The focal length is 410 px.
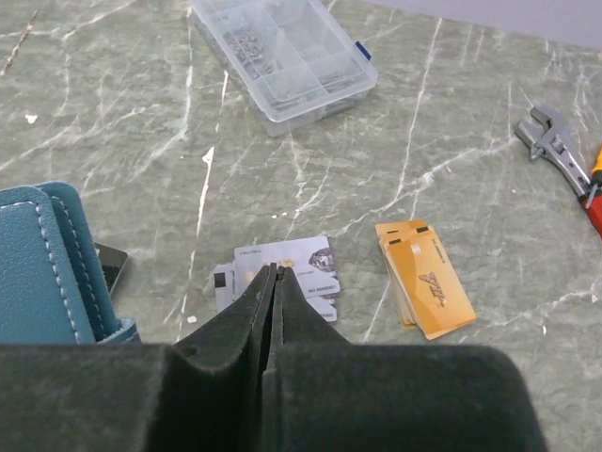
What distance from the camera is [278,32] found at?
0.445 meters

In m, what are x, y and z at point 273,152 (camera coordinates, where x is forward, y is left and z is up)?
(0.427, 0.029, 0.077)

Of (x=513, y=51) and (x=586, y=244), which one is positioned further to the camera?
(x=513, y=51)

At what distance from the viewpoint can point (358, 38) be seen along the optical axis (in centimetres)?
52.4

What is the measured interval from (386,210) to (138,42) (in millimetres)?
336

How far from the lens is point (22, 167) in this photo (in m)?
0.370

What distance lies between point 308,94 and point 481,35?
317 mm

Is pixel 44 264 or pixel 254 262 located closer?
pixel 44 264

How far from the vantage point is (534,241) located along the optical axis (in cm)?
43.7

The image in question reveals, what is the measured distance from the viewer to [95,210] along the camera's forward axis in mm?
366

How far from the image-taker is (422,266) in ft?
1.242

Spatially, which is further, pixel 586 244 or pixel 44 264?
pixel 586 244

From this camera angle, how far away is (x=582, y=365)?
0.386 m

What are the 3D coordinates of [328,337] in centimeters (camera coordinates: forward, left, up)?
(8.4, -0.6, -2.3)

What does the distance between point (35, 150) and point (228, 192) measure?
18.7 cm

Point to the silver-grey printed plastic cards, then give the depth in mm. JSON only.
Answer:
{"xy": [308, 264], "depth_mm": 364}

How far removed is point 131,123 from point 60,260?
0.346 meters

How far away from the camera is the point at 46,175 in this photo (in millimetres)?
371

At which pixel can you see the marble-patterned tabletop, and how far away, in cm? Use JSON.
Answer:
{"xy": [120, 141], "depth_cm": 40.0}
